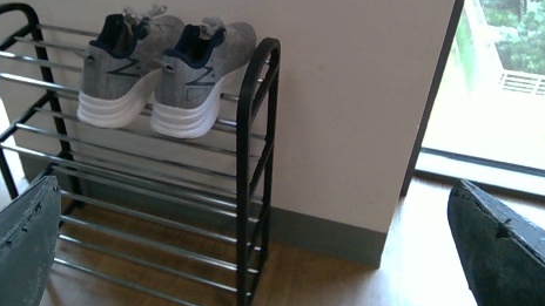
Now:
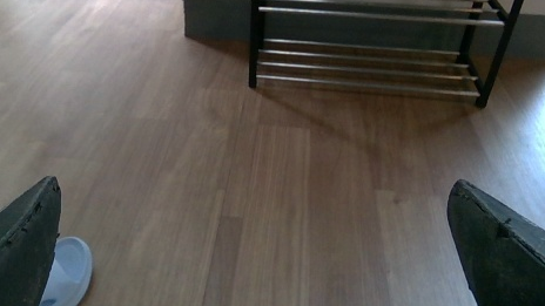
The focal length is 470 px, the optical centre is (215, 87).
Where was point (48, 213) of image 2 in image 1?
on the gripper
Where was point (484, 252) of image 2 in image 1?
on the gripper
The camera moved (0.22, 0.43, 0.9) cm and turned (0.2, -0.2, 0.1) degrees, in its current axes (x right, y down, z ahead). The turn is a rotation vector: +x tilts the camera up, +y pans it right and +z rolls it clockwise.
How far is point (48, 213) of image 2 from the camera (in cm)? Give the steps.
Same point in image 1: it moves with the camera, so can't triangulate
Depth ≈ 9.1 cm
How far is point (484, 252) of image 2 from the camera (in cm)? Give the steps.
Same point in image 1: it moves with the camera, so can't triangulate
Depth ≈ 8.7 cm
